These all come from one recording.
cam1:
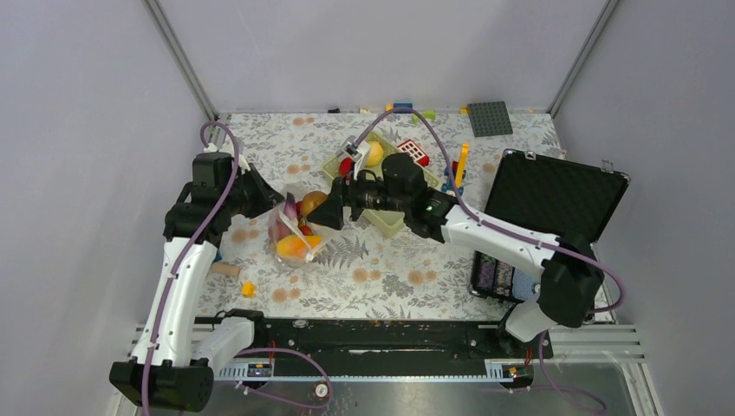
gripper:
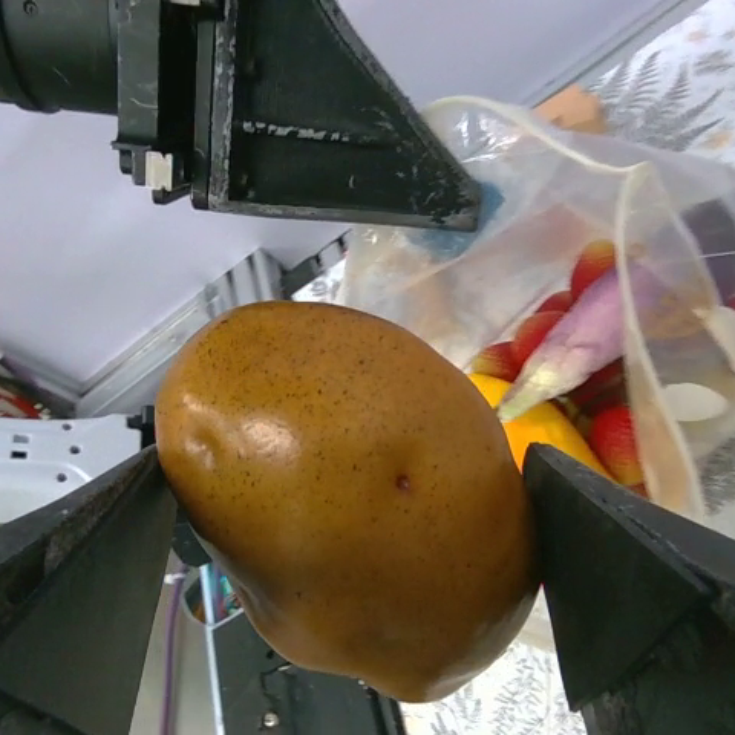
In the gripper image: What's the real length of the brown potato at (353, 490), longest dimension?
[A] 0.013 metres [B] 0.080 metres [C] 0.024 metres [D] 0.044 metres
B

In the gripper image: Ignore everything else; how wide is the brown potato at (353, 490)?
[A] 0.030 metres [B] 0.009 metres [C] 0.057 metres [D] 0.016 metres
C

